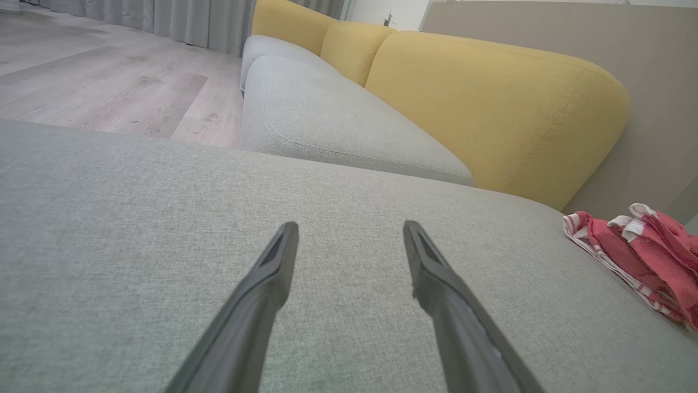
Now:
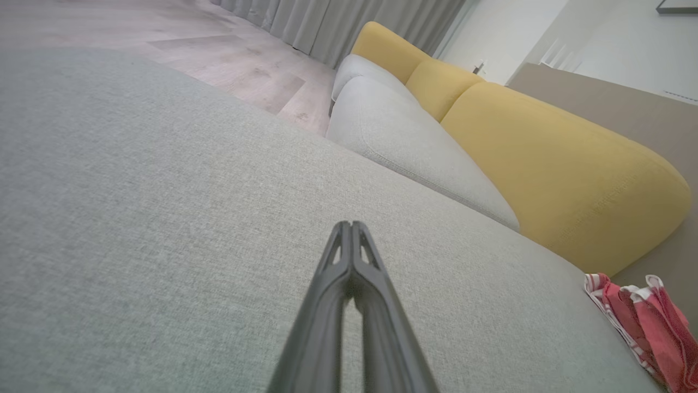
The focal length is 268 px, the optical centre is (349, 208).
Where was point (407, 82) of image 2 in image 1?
[320, 51]
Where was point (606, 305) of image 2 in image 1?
[596, 247]
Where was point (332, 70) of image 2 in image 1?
[239, 58]
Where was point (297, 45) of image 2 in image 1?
[190, 39]
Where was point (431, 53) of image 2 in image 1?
[337, 16]
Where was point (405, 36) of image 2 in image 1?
[306, 3]
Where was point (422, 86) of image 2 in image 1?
[336, 52]
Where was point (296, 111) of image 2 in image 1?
[204, 114]
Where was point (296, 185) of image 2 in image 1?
[88, 267]
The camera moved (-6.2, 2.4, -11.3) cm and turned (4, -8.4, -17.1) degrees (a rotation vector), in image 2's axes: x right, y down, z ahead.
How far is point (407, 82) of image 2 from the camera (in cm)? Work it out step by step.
Match in image 1: (320, 51)
Lens distortion: small
Corrected for the turn = (320, 51) rotated by (-4, 8.4, 17.1) degrees = (402, 78)
Parallax in x = 402 − 407 = -5 px, too small to triangulate
Depth by eye ≈ 253.0 cm
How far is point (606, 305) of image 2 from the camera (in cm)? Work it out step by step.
Match in image 1: (596, 247)
Lens distortion: too large to triangulate
Depth by eye ≈ 40.8 cm
